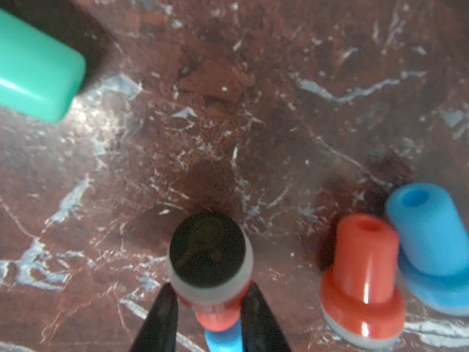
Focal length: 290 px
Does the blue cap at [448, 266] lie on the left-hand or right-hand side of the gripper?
right
